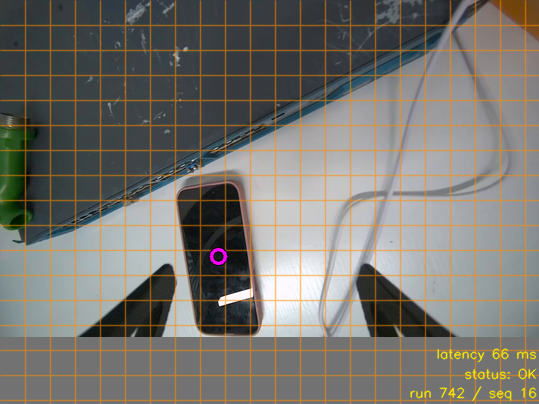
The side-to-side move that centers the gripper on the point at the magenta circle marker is 50 millimetres to the left.
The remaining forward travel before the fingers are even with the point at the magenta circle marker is 76 millimetres.
